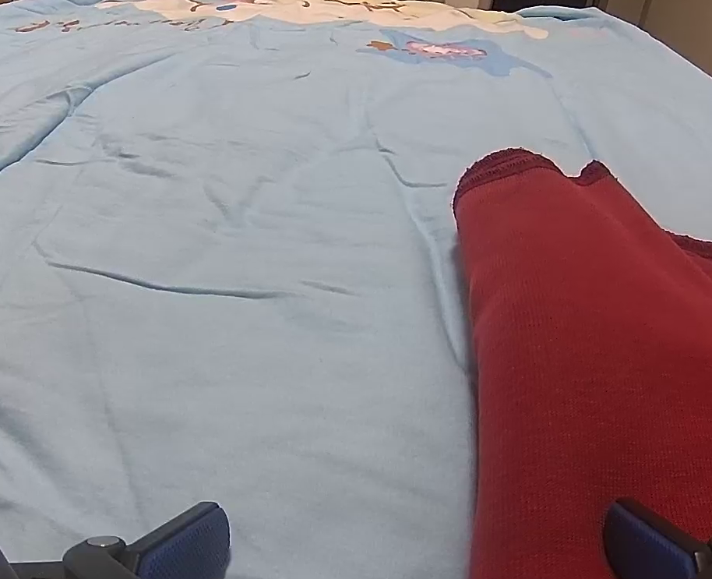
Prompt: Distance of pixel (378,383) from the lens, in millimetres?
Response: 214 mm

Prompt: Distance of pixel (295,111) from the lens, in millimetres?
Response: 467 mm

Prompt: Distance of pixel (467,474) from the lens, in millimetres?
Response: 182 mm

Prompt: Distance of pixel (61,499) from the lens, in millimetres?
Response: 158 mm

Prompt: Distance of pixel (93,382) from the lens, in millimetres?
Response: 198 mm

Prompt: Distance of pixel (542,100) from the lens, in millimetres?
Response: 591 mm

